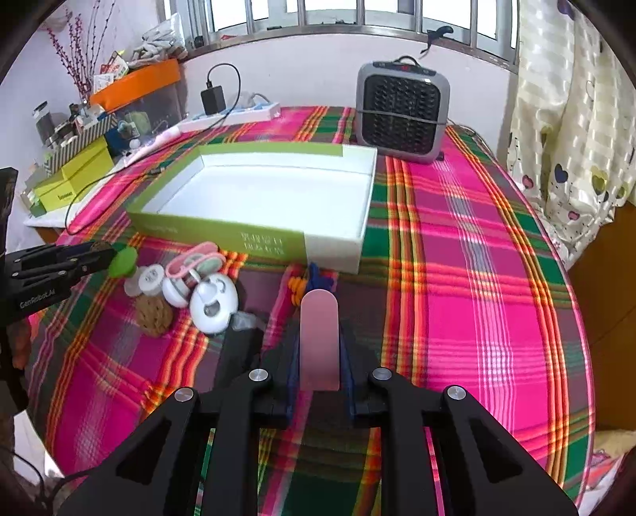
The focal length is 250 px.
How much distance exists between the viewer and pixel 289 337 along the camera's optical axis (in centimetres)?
10.1

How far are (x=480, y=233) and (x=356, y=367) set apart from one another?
0.664 feet

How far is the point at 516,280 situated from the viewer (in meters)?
0.17

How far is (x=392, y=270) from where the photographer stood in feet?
0.59

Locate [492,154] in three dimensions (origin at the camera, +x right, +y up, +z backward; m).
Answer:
(0.336, 0.214, -0.341)

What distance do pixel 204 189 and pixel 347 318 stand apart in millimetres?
231

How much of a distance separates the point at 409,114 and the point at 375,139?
5.8cm

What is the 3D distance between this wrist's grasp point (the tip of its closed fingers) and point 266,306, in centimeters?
5.1

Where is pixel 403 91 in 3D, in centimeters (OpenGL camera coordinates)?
(10.1, 20.3, -21.8)

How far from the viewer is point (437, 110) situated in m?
0.22

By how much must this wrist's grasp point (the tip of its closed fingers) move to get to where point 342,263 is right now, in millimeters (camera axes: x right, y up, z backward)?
(17, 39, -41)

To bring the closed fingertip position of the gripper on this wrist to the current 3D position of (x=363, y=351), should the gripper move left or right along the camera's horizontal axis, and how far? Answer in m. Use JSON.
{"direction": "right", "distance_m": 0.018}

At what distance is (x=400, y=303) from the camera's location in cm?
16.1

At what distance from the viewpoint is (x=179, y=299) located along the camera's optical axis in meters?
0.15

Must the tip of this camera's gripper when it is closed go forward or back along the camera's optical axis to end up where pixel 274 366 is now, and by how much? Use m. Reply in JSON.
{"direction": "back", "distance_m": 0.044}

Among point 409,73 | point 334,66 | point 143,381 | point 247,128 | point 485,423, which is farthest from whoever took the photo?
point 334,66

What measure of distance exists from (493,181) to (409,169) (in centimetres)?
14.2

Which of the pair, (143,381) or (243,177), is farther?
(243,177)

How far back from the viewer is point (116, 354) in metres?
0.14

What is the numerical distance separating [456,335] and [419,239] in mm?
90

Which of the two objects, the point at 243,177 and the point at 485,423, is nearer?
the point at 485,423

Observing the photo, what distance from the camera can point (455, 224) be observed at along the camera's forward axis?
20.8 cm

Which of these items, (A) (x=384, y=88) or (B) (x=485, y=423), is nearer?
(B) (x=485, y=423)

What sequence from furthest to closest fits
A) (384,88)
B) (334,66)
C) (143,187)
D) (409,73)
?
(334,66) > (143,187) > (384,88) > (409,73)

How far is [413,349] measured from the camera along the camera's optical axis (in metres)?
0.14

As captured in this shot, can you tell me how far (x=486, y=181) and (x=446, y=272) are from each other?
20.5cm

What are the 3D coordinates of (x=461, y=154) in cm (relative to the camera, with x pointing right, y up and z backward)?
(23.9, 18.4, -32.1)
